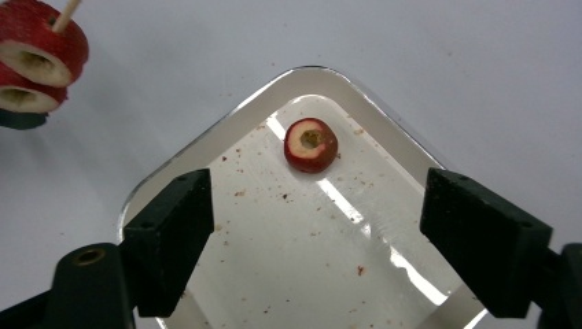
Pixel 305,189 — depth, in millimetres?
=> About 164 mm.
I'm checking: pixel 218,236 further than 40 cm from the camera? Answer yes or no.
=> no
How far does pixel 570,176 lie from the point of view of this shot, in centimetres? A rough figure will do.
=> About 15 cm from the camera.
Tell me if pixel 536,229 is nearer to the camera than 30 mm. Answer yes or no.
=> no
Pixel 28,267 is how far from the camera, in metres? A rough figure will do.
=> About 0.17 m.
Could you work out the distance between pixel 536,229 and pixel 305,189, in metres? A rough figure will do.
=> ~0.11 m
